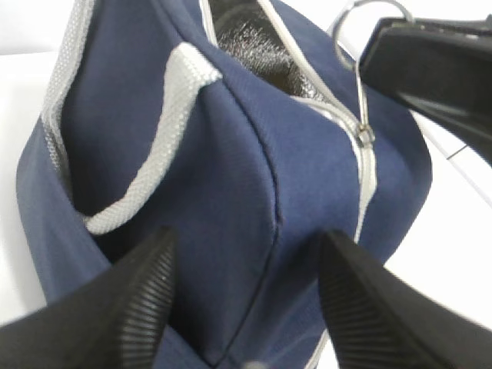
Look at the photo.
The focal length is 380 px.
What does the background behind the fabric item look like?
The background is a plain, pale, whitish surface.
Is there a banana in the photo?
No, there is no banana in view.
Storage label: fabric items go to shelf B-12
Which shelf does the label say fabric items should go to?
The label says they should go to shelf B-12.
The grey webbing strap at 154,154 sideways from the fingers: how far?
3.5cm left
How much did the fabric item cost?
The photo can't show that.
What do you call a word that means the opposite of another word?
An antonym.
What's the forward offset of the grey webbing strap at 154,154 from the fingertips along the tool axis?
around 2.6cm
